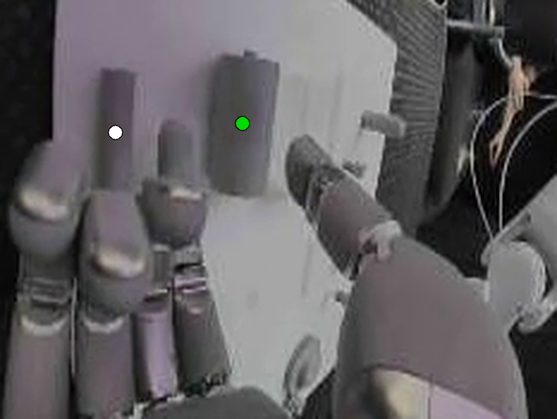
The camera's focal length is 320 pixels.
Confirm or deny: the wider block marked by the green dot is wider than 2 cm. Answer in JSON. {"estimate": true}
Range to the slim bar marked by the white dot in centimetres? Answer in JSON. {"estimate_cm": 12.7}
